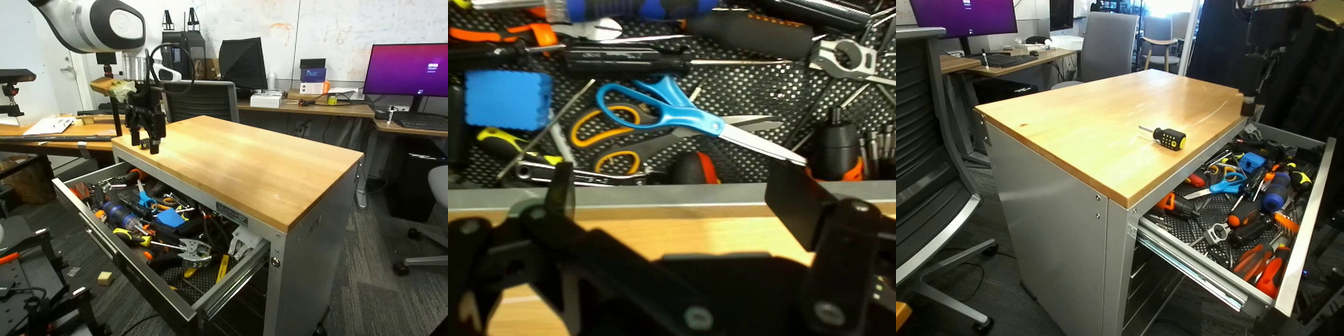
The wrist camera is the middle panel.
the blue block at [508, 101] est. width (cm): 4.9
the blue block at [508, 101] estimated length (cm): 7.1
